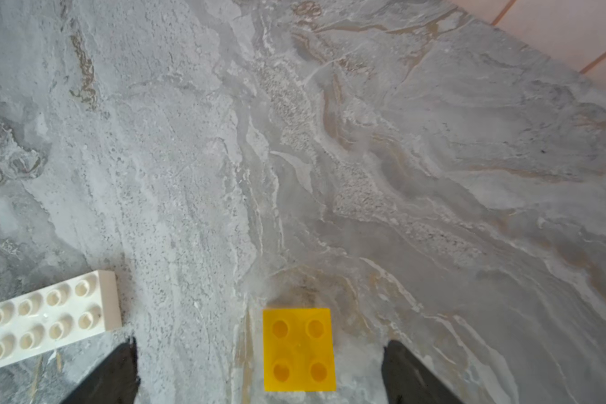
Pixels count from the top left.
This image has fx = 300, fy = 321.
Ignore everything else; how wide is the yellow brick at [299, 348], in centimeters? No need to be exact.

3 centimeters

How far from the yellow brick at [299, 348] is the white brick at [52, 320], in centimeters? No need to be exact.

14 centimeters

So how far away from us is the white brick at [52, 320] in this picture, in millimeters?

170 millimeters

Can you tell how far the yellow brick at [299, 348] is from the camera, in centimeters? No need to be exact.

14 centimeters

